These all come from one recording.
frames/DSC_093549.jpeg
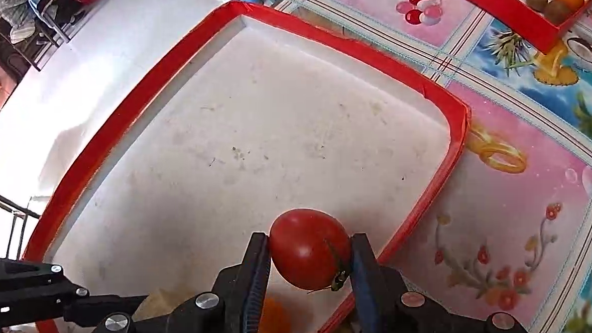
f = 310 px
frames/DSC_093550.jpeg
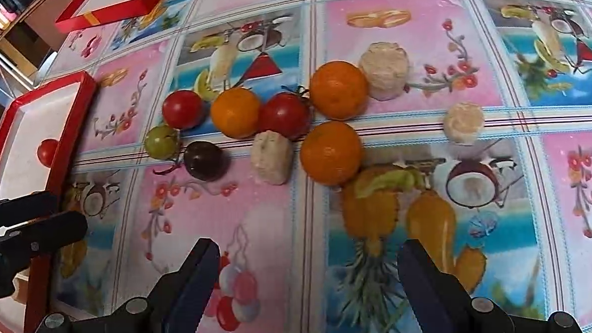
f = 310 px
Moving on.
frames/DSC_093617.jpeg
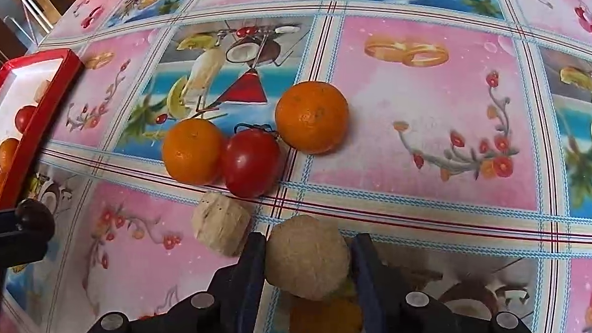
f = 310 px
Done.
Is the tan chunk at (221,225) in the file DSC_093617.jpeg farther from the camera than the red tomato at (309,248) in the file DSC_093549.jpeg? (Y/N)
Y
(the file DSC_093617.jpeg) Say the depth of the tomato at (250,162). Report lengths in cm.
13.4 centimeters
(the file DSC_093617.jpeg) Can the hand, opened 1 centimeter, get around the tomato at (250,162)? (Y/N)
N
